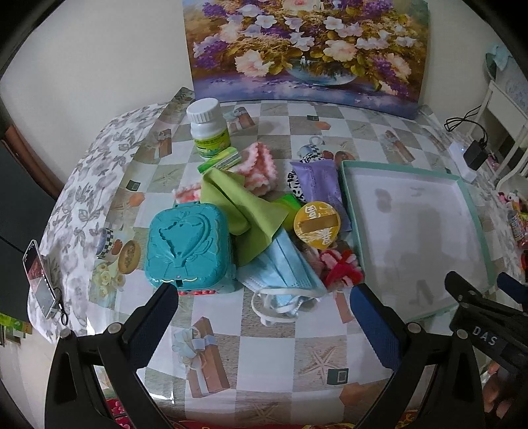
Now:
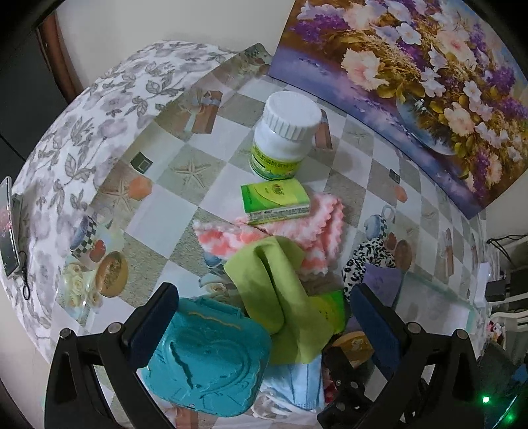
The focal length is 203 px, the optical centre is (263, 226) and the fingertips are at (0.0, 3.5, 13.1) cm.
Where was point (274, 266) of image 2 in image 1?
[220, 183]
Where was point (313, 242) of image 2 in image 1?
[251, 170]
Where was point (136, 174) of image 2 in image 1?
[132, 193]
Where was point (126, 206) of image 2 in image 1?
[130, 212]
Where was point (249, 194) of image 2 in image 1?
[201, 165]
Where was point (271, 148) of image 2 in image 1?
[201, 133]
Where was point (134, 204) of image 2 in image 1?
[135, 209]
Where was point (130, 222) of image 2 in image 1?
[136, 220]
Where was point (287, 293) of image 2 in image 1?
[238, 197]
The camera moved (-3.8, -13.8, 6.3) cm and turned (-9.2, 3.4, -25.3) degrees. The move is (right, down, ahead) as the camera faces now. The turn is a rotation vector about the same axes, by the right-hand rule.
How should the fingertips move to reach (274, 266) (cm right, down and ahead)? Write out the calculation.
Same point in image 1: (220, 183)
Lens distortion: small
With the camera's turn undone = (220, 183) rotated by (9.2, -3.4, 25.3) degrees = (236, 129)
Shift in y = 129 - 266 = -137 px
Pixels from centre = 129 - 226 = -97 px
Depth = (focal length × move down - pixels from centre × move ahead) / shift = (203 × (-13.8) - (-97) × 6.3) / (-137) = (-2801.4 - (-611.1)) / (-137) = -2190.3 / (-137) = 16.0 cm
Right of the camera = (x - centre x) × depth / focal length = (274 - 263) × 16.0 / 203 = 0.9 cm
Down from the camera = (y - centre y) × depth / focal length = (266 - 226) × 16.0 / 203 = 3.2 cm
Offset = (right, down, depth) - fingertips = (0.9, 3.2, 16.0) - (0.0, 3.5, 13.1) = (0.9, -0.3, 2.9) cm
Between the fingers? no
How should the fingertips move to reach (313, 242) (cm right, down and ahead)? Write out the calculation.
Same point in image 1: (251, 170)
Lens distortion: small
With the camera's turn undone = (251, 170) rotated by (9.2, -3.4, 25.3) degrees = (272, 131)
Shift in y = 131 - 242 = -111 px
Pixels from centre = 131 - 226 = -95 px
Depth = (focal length × move down - pixels from centre × move ahead) / shift = (203 × (-13.8) - (-95) × 6.3) / (-111) = (-2801.4 - (-598.5)) / (-111) = -2202.9 / (-111) = 19.8 cm
Right of the camera ≈ 5.1 cm
Down from the camera ≈ 1.5 cm
Offset = (right, down, depth) - fingertips = (5.1, 1.5, 19.8) - (0.0, 3.5, 13.1) = (5.1, -2.0, 6.7) cm
Between the fingers? no
